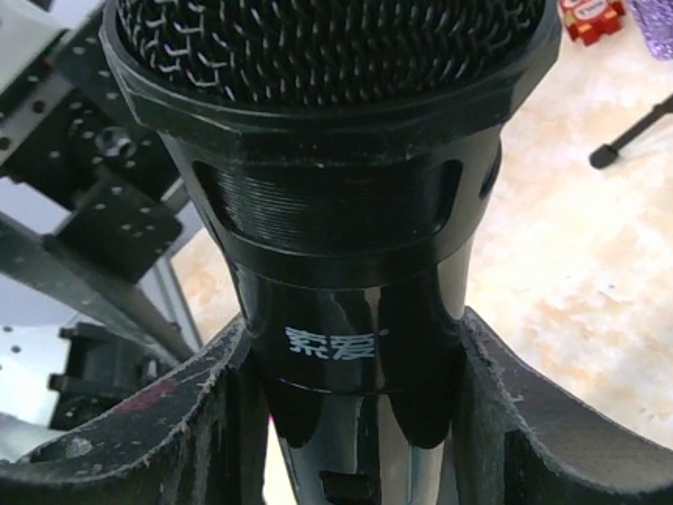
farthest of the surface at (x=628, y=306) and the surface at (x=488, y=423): surface at (x=628, y=306)
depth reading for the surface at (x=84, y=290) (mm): 281
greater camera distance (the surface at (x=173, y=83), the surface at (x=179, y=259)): surface at (x=179, y=259)
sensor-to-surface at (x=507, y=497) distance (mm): 74
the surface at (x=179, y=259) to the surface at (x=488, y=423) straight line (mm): 769
